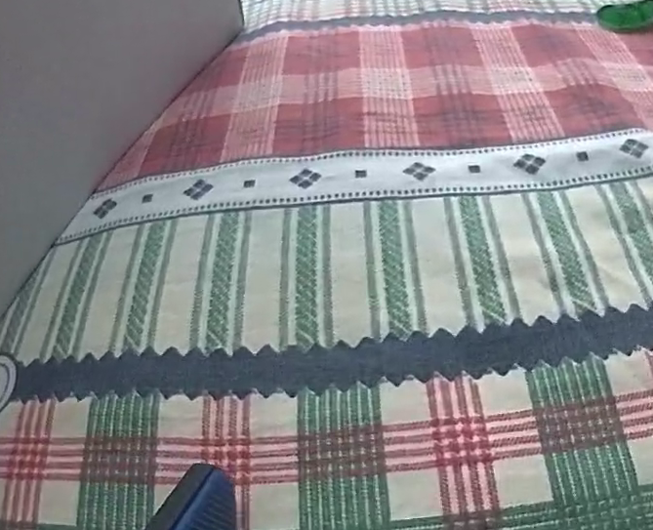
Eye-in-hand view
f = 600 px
Determine whether the surface at (83, 481) is located at a distance greater than 26 centimetres from the camera. Reply YES or NO.
NO

Determine whether the surface at (420, 2) is located at a distance greater than 30 centimetres from the camera. Reply YES or NO.
NO

Determine whether the surface at (159, 483) is located at a distance greater than 6.4 centimetres from the camera. Reply YES or NO.
YES

Determine whether the surface at (548, 433) is located at a distance greater than 22 centimetres from the camera. Reply YES or NO.
NO

